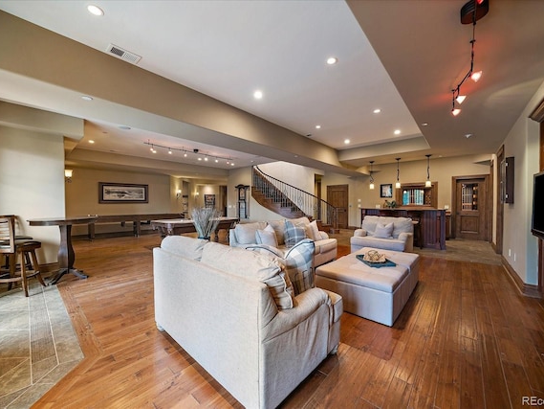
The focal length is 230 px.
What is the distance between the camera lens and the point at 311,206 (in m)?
10.1

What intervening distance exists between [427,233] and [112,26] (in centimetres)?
775

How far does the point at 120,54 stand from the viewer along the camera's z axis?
2.62m

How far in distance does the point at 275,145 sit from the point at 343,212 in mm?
6463

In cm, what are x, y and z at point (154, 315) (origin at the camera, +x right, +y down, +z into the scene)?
(-142, 135, 279)

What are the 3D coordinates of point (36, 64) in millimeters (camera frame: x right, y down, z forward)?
(-2309, -1375, 2303)

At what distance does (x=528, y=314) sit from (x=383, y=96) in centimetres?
342

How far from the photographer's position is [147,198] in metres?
9.96

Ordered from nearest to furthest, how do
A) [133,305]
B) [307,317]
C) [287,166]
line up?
[307,317] → [133,305] → [287,166]

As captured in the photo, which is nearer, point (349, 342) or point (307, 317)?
point (307, 317)

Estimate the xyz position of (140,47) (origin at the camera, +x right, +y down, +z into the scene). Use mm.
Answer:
(-1413, -1689, 2485)

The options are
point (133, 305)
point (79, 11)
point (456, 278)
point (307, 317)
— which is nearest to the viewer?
point (307, 317)

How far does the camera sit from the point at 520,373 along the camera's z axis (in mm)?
1755

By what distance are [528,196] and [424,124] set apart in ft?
5.85

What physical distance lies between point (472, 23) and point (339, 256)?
468 cm

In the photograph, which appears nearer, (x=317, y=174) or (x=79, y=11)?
(x=79, y=11)

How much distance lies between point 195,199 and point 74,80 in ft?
39.4

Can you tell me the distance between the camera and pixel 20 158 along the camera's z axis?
14.1 ft

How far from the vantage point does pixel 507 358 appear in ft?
6.30

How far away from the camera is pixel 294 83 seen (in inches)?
124

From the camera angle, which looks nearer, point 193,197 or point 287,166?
point 287,166

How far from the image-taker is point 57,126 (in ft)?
14.3

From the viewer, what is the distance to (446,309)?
279 cm
